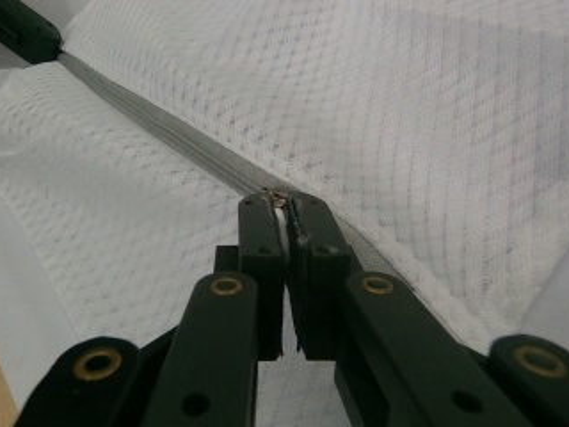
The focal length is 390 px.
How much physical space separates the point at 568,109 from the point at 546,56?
22mm

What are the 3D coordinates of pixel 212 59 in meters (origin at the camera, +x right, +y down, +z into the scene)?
(-0.035, -0.075, 0.185)

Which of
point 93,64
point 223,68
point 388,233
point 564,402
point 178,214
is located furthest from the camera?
point 93,64

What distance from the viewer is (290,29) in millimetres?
180

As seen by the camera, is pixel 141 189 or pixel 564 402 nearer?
pixel 564 402

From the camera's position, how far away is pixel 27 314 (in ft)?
0.550

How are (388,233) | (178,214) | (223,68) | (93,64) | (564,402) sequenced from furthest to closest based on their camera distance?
(93,64) > (223,68) > (178,214) > (388,233) > (564,402)

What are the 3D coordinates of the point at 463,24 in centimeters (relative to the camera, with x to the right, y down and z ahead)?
(6.9, -7.3, 15.3)

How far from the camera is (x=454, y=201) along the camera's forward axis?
0.425 feet

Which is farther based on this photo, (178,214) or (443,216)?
(178,214)

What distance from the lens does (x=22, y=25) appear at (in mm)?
210

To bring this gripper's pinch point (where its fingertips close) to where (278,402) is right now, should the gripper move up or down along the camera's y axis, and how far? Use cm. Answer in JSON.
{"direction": "down", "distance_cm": 5.0}

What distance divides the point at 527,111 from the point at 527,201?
3.3 cm

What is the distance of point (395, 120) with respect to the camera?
14.9 cm

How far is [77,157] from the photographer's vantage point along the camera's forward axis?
0.177m

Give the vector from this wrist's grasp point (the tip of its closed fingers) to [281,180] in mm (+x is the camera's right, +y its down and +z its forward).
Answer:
(-2, -18, 25)

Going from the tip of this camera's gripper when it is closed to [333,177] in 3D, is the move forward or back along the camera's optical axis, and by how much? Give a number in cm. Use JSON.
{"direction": "forward", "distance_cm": 2.9}

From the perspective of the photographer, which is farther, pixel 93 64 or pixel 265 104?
pixel 93 64

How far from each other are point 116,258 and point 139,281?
1.9 cm

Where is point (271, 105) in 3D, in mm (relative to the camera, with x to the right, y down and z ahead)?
(-6, -46, 164)

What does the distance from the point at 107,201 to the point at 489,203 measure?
14.9 cm

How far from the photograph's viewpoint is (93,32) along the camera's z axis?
0.749ft

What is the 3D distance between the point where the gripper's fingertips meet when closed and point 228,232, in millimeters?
32

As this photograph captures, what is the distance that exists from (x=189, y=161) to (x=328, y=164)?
6.2cm

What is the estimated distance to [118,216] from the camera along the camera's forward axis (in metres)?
0.161

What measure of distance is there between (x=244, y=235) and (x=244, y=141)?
0.261ft

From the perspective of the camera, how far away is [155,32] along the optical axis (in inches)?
8.21
